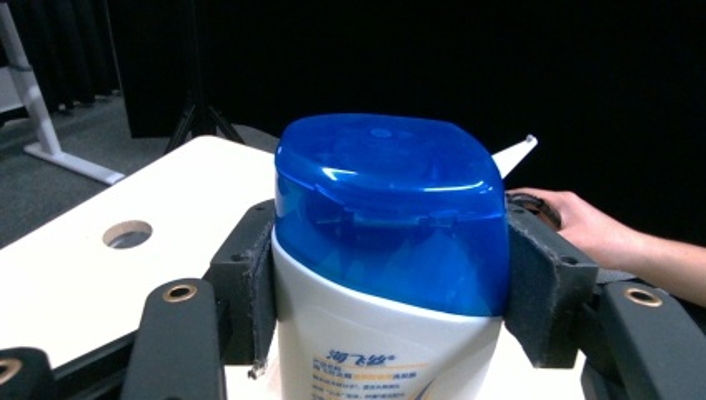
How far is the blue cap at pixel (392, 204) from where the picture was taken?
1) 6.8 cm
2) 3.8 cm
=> 1) 6.8 cm
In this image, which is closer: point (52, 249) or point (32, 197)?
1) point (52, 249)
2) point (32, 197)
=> 1) point (52, 249)
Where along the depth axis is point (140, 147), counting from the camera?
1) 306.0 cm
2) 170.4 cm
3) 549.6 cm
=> 2) 170.4 cm
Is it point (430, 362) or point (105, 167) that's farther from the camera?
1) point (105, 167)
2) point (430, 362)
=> 1) point (105, 167)
